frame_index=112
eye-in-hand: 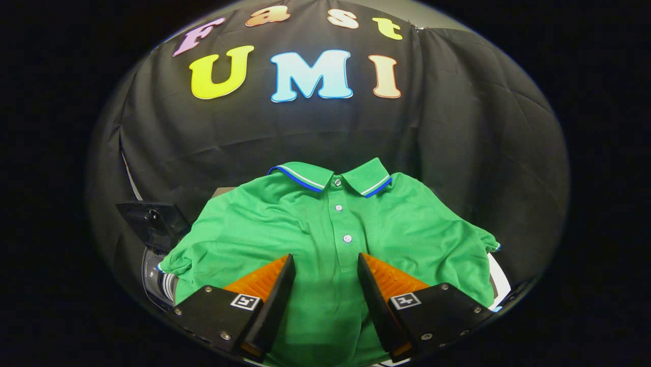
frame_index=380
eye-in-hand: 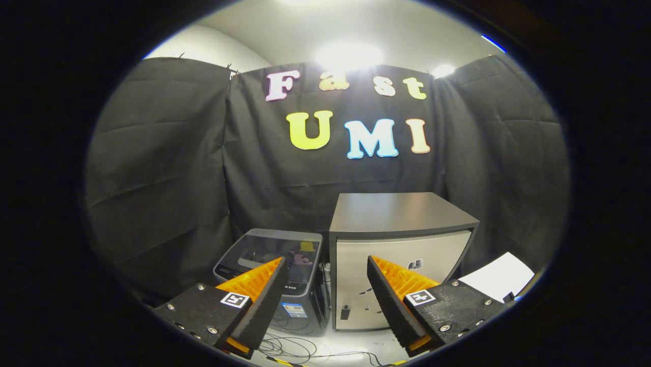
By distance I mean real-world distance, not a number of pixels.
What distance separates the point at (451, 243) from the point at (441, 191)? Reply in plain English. The vector from the point at (451, 243) to the point at (441, 191) has a length of 0.966 m.
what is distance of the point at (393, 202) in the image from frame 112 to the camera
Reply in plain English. The point at (393, 202) in the image from frame 112 is at a depth of 0.215 m.
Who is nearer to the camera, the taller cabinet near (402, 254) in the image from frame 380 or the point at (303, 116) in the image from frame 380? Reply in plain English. Out of the taller cabinet near (402, 254) in the image from frame 380 and the point at (303, 116) in the image from frame 380, closest to the camera is the taller cabinet near (402, 254) in the image from frame 380.
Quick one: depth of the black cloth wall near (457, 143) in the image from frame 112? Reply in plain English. From the lens, the black cloth wall near (457, 143) in the image from frame 112 is about 0.612 m away.
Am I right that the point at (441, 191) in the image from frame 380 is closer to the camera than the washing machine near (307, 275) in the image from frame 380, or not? no
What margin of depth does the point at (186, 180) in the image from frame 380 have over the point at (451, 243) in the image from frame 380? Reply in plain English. How much farther the point at (186, 180) in the image from frame 380 is than the point at (451, 243) in the image from frame 380 from the camera: 0.358 m.
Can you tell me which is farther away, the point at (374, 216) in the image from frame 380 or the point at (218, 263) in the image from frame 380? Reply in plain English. Between the point at (374, 216) in the image from frame 380 and the point at (218, 263) in the image from frame 380, the one lying at greater depth is the point at (218, 263) in the image from frame 380.
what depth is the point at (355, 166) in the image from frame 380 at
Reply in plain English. The distance from the camera to the point at (355, 166) in the image from frame 380 is 1.109 m.
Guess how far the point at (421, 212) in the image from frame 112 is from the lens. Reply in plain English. As far as I can tell, the point at (421, 212) in the image from frame 112 is 0.195 m from the camera.
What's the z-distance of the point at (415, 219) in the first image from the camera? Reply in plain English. The distance between the camera and the point at (415, 219) in the first image comes out to 0.189 m.
